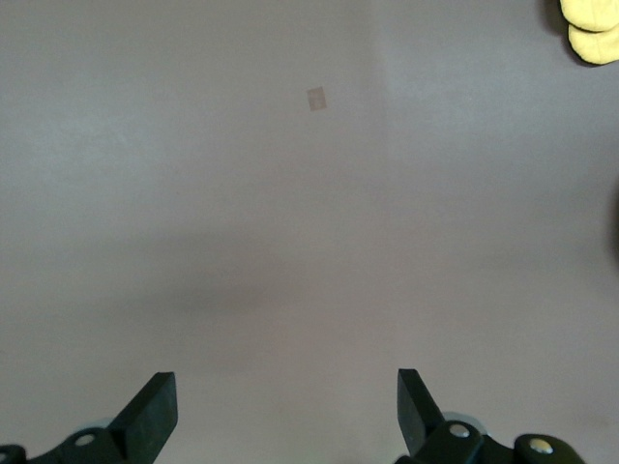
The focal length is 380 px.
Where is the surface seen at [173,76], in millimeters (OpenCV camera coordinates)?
(-200, -229, 535)

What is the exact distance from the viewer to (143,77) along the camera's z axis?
0.536m

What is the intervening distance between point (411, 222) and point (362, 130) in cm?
15.4

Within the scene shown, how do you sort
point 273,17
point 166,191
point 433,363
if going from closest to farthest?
point 273,17 < point 166,191 < point 433,363

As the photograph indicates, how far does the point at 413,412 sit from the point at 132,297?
0.580m

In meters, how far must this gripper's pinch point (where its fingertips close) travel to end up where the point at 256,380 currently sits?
0.500

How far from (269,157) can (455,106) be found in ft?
0.903

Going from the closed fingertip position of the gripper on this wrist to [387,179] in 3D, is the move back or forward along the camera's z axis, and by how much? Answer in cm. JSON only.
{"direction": "forward", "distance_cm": 38.7}

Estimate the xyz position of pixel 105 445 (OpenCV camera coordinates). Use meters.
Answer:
(-0.056, 0.057, 0.102)

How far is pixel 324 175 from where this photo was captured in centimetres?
55.3

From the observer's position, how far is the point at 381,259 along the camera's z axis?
574mm

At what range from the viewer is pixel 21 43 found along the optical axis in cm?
53.3

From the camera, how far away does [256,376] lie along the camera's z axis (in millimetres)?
622

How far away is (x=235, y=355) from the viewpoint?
0.616 meters

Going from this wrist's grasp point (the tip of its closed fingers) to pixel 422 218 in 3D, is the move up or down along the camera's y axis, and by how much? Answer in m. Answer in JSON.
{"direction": "up", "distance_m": 0.088}

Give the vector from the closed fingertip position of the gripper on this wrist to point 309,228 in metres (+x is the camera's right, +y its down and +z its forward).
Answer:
(0.005, -0.074, 0.405)

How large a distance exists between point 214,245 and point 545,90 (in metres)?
0.530

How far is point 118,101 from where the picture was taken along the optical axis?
544 mm

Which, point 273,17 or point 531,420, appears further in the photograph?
point 531,420

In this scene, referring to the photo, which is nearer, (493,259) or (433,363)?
(493,259)

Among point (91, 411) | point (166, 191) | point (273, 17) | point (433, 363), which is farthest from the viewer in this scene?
point (91, 411)

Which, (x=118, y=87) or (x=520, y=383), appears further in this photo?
(x=520, y=383)

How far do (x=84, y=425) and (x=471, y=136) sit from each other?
79.8 cm

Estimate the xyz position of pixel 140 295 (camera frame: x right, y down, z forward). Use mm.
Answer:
(-277, 95, 601)

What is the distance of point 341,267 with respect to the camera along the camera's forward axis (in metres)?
0.579

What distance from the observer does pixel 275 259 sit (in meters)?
0.580

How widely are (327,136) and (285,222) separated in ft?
0.462
